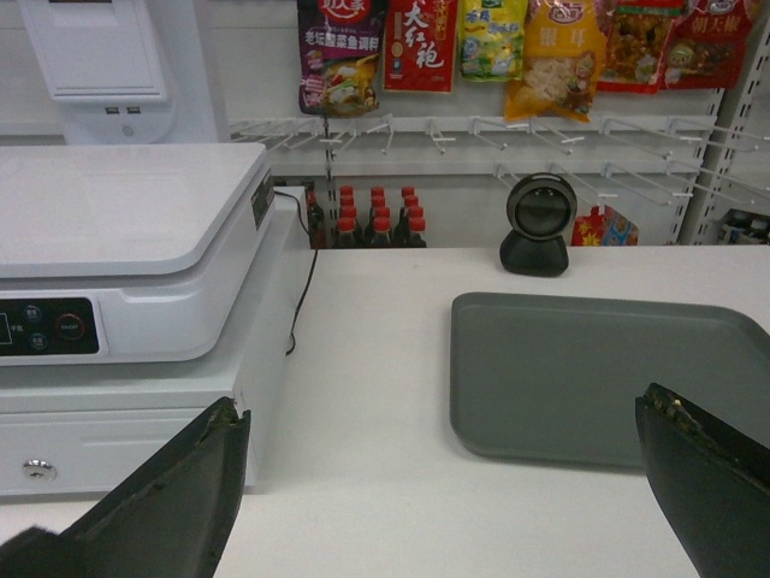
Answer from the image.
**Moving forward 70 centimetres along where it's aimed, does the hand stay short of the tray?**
nope

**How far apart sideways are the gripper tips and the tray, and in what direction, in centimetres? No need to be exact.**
right: 15 centimetres

